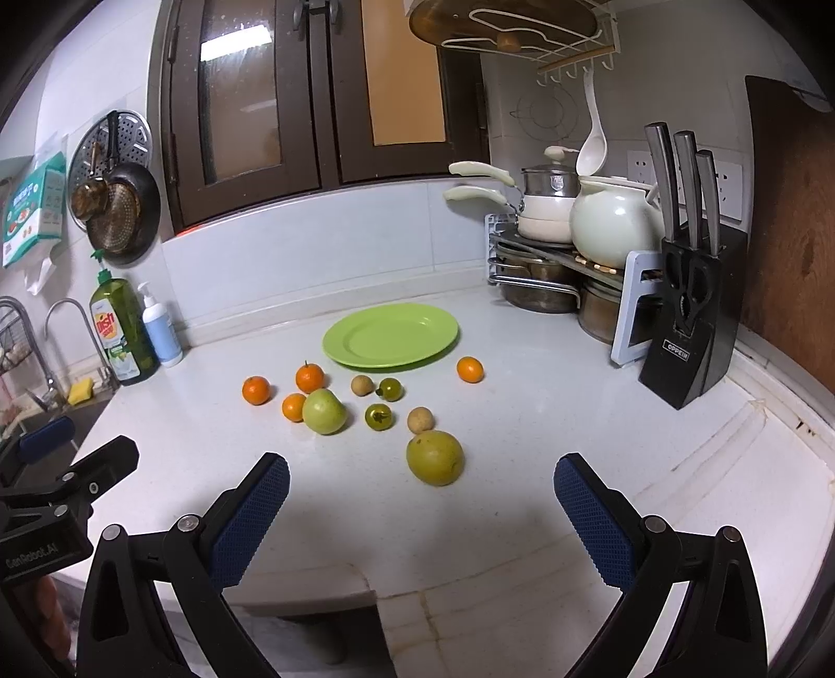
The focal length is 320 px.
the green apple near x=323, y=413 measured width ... 48mm
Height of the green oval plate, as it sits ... 17mm
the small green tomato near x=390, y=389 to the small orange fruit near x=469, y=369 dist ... 100mm
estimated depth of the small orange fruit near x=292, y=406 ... 353mm
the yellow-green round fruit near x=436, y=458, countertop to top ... 46mm
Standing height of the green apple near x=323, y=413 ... 46mm
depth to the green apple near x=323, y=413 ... 323mm
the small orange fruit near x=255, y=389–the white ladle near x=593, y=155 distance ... 645mm
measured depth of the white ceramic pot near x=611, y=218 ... 339mm
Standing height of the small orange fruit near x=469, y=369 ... 26mm
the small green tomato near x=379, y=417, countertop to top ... 25mm
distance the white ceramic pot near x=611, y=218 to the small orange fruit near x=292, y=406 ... 466mm
